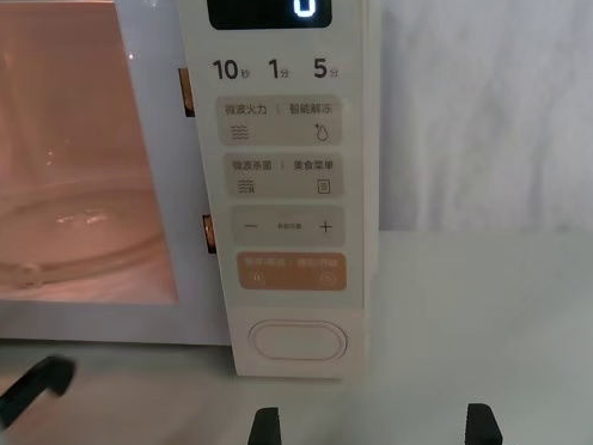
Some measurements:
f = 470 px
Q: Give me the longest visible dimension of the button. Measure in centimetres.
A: 5.7
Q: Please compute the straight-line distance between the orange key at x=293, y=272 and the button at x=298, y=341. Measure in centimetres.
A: 4.6
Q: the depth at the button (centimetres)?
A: 27.4
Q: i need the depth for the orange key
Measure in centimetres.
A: 25.3
